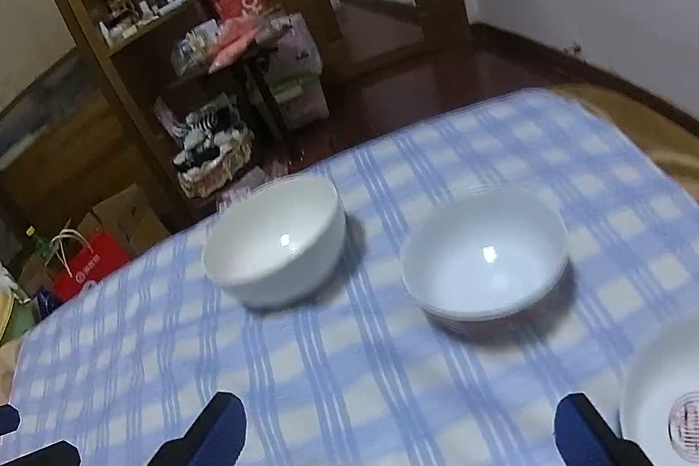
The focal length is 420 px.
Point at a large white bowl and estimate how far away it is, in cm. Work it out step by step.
Location: (486, 257)
Opposite edges: (403, 281), (566, 232)
Apparent size = √((566 − 403)² + (281 − 232)²) = 170 px
True size ≈ 11.3 cm
Depth = focal length × true size / apparent size = 420 × 11.3 / 170 = 27.9 cm
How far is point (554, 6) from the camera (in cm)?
127.5
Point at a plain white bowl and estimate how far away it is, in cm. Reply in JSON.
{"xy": [276, 245], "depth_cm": 39.3}
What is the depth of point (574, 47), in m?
1.322
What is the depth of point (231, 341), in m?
0.340
